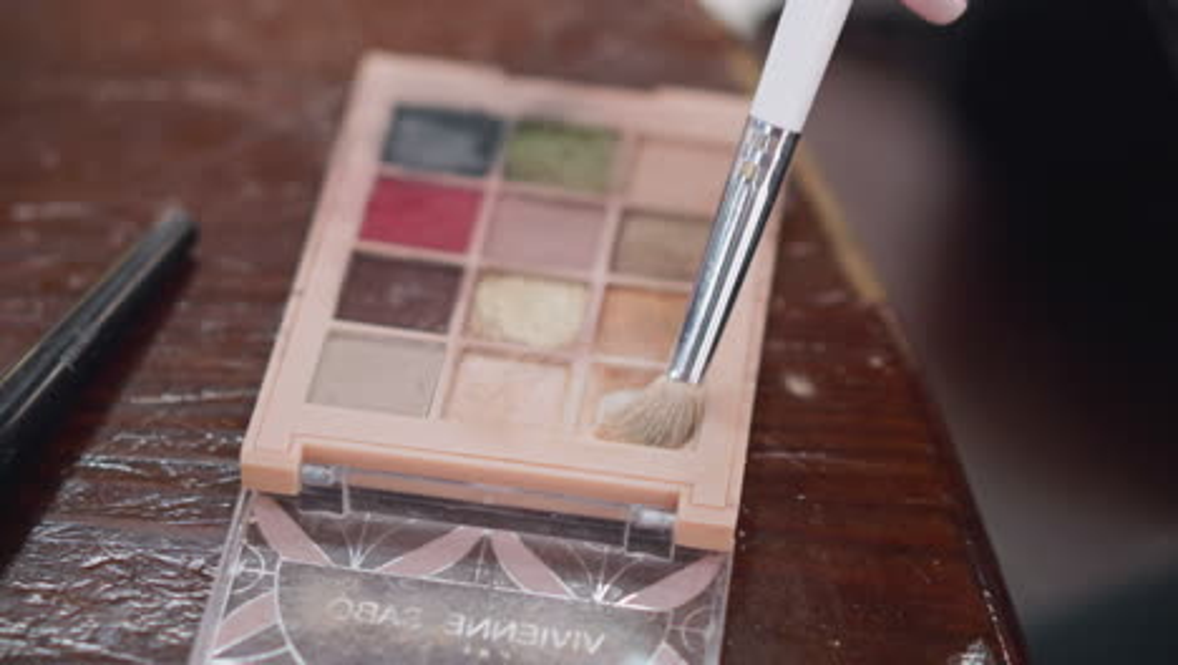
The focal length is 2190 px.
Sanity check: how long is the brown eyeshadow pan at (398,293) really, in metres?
0.017 m
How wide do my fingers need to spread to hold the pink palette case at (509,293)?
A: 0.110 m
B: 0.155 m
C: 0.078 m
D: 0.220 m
C
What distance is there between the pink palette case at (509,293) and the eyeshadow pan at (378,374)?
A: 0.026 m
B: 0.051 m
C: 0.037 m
A
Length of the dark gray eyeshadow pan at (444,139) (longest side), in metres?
0.018 m
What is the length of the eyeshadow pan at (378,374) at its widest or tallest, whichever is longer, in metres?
0.018 m
